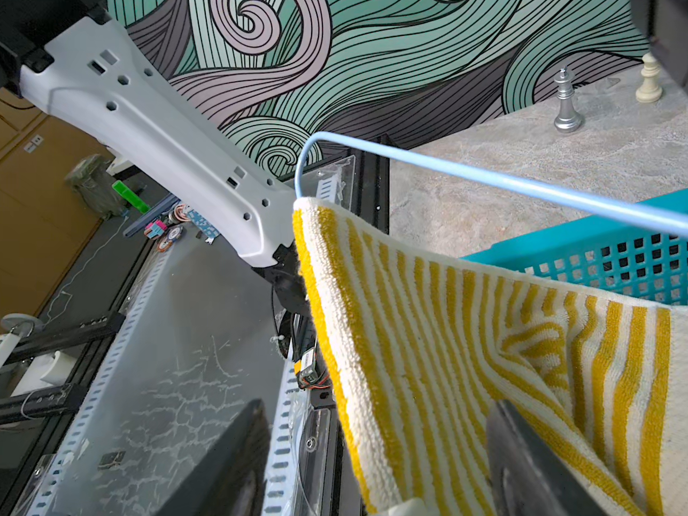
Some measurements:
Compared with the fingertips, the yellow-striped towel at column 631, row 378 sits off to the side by 0.155 meters right.
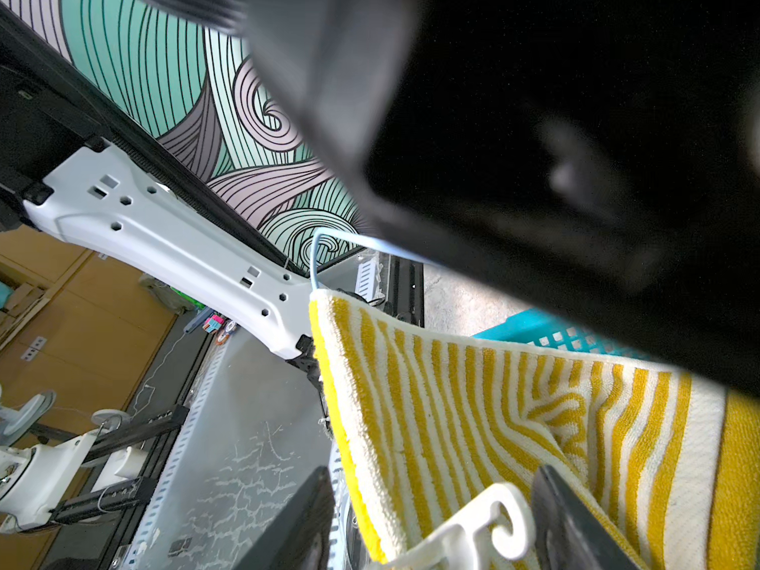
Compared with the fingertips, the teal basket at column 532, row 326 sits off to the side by 0.080 meters right.
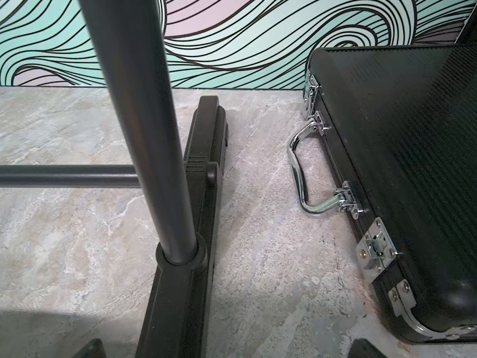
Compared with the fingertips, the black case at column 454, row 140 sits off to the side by 0.185 meters right.
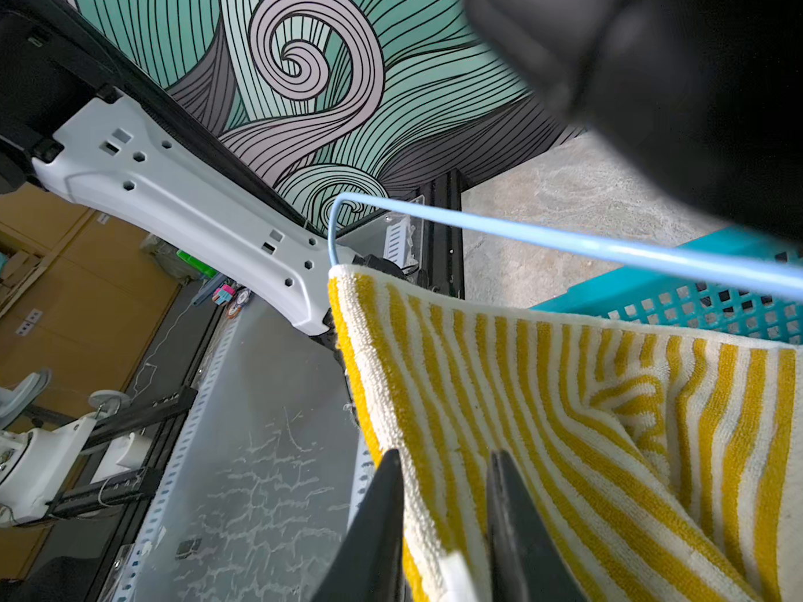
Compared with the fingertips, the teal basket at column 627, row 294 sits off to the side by 0.117 meters right.
